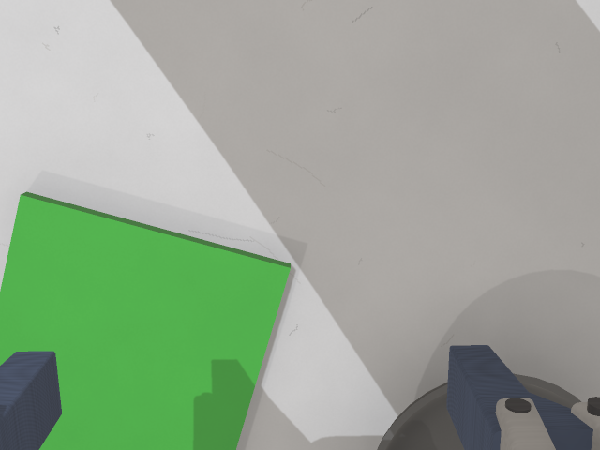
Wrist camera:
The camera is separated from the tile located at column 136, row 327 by twenty-six centimetres.
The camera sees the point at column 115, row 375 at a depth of twenty-seven centimetres.
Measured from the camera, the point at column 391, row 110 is twenty-five centimetres away.
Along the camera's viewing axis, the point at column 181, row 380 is twenty-seven centimetres out.
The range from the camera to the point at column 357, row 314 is twenty-seven centimetres.
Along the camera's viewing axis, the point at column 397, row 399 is twenty-eight centimetres out.
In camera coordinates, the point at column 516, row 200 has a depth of twenty-six centimetres.
